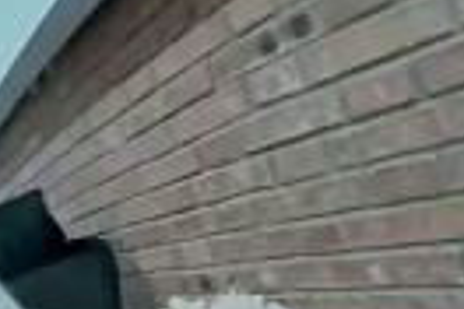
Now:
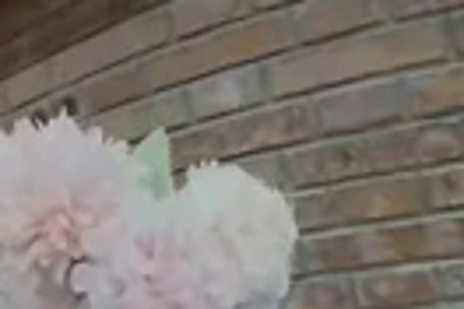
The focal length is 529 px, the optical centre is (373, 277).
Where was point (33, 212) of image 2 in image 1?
moved
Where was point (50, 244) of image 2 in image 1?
moved
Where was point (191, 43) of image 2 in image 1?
out of view
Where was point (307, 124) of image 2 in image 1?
out of view
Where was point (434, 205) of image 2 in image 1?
out of view
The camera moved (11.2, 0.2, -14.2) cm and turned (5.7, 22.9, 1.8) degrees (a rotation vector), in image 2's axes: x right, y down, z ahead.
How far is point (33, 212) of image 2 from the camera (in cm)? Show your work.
Match in image 1: it moved, so can't triangulate
Estimated depth ≈ 13.2 cm
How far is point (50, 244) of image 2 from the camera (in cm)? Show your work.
Match in image 1: it moved, so can't triangulate
Estimated depth ≈ 13.4 cm
